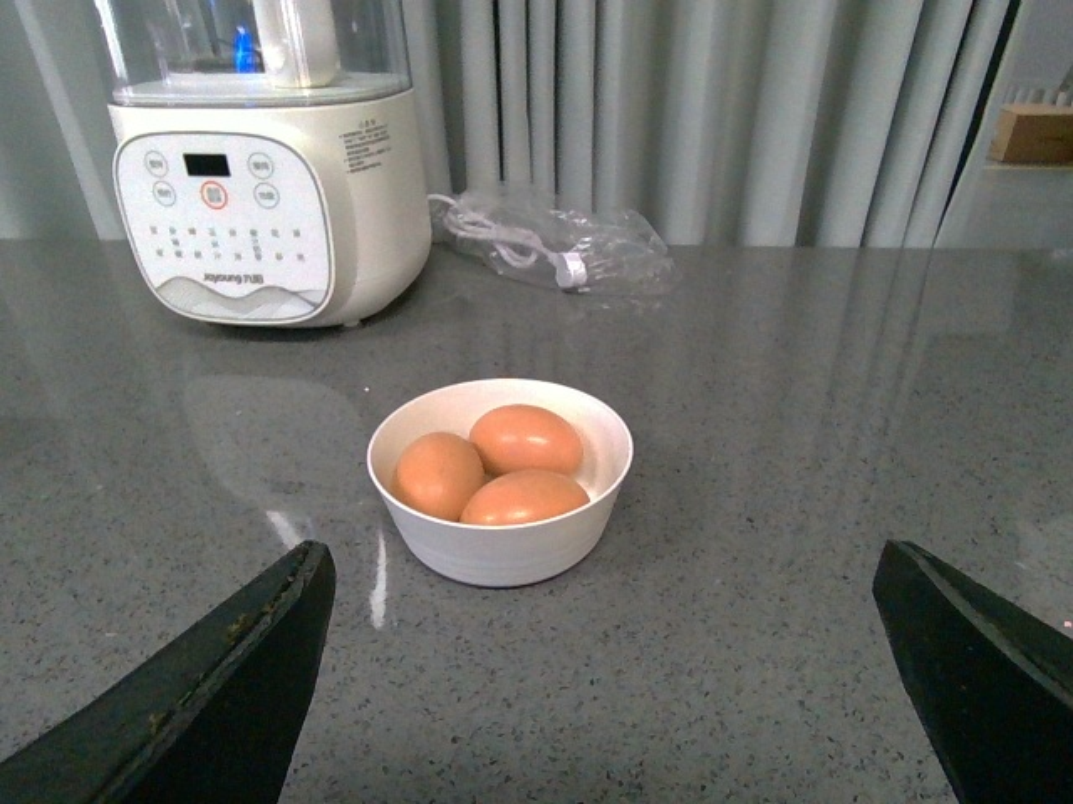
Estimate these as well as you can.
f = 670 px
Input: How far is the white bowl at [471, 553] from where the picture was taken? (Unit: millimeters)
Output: 266 millimeters.
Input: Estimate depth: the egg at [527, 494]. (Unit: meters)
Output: 0.277 meters.
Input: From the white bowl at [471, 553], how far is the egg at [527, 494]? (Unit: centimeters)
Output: 3.3 centimeters.
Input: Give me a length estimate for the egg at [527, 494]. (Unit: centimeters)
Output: 5.0 centimeters.
